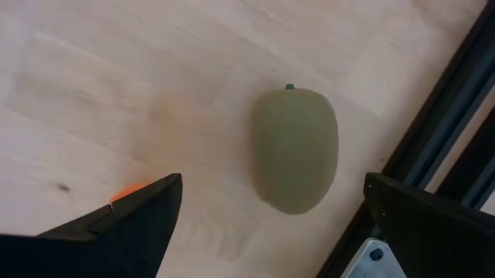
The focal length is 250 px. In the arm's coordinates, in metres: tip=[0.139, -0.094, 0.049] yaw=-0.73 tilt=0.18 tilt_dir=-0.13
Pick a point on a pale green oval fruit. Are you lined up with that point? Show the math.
Pale green oval fruit: at (295, 136)
Spot straight below the gripper: (257, 155)
Offset right in the picture ≈ 0.020 m
Offset up in the picture ≈ 0.012 m
Picture right, in the arm's axes = (cos(yaw), sin(yaw)) = (cos(-0.73), sin(-0.73)) = (0.745, -0.667)
Picture up, in the arm's axes = (-sin(yaw), cos(yaw)) = (0.667, 0.745)
Move = offset right × picture right + offset up × picture up = 0.020 × (0.745, -0.667) + 0.012 × (0.667, 0.745) = (0.023, -0.004) m
Target = tip + move = (0.139, -0.094) + (0.023, -0.004) = (0.162, -0.098) m
Length of the move = √(0.023² + (-0.004)²) = 0.023 m
Lined up (within 0.02 m)? 0.023 ≥ 0.02, so no
